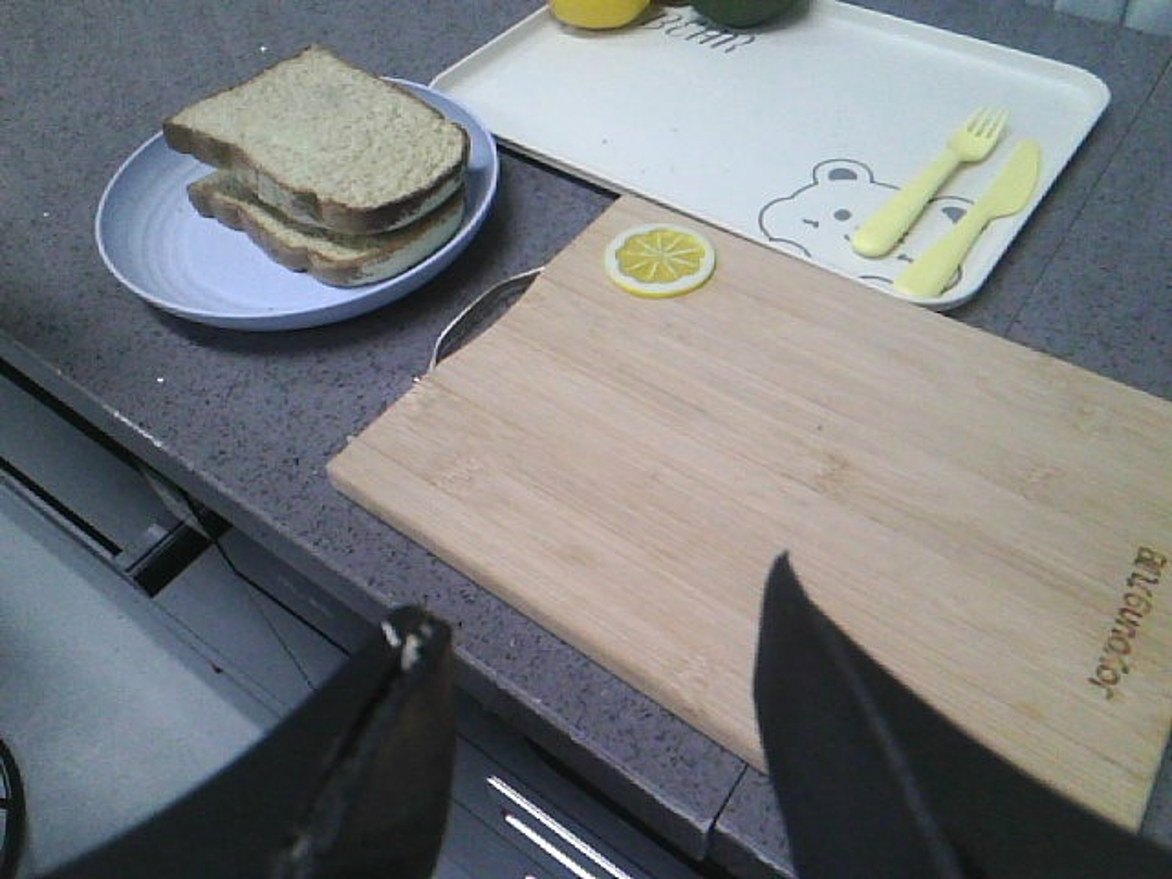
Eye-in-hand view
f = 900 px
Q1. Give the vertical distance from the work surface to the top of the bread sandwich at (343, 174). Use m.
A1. 0.068 m

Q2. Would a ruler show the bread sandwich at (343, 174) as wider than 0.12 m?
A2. yes

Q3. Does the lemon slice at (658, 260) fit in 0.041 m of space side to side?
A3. no

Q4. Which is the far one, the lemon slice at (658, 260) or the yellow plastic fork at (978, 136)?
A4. the yellow plastic fork

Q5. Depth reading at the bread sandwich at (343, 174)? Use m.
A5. 0.475 m

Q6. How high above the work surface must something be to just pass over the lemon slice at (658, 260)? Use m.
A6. 0.020 m

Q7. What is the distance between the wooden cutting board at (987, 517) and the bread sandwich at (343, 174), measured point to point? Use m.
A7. 0.351 m

